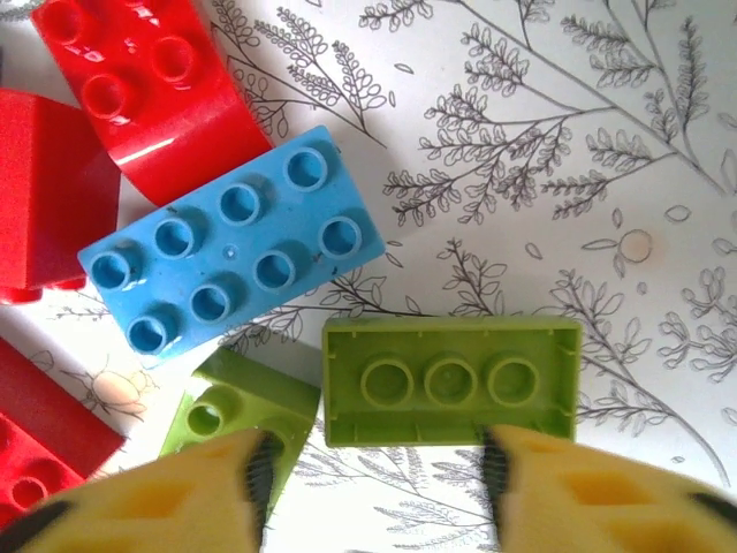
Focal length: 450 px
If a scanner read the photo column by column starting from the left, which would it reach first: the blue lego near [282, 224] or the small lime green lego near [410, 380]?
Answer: The blue lego.
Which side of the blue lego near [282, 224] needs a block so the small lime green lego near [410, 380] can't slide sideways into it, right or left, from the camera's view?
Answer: Right.
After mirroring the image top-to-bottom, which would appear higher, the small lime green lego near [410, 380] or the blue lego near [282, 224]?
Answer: The small lime green lego.
